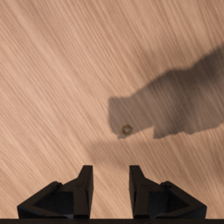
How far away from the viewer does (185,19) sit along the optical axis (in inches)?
6.37

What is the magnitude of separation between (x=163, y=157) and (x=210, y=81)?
3.50 inches

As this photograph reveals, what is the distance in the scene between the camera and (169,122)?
18.8 cm

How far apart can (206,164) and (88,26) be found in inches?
7.27

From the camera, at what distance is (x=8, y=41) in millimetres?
167

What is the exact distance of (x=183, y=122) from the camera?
188 millimetres

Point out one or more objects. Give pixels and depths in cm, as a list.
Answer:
- nut [127, 133]: 18.8 cm

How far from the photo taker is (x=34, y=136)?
193 millimetres

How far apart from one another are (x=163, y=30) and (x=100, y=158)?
14.0cm

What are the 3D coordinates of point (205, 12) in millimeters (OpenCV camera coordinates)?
(80, -85, 160)

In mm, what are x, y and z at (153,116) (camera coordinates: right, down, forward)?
(42, 4, 186)

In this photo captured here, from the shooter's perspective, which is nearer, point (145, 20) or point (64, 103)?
point (145, 20)

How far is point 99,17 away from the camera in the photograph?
0.530 ft

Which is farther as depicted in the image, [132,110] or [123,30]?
[132,110]

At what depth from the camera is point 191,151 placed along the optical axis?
19.7 cm

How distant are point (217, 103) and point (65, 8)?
168 mm

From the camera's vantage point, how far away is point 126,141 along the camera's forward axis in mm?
194
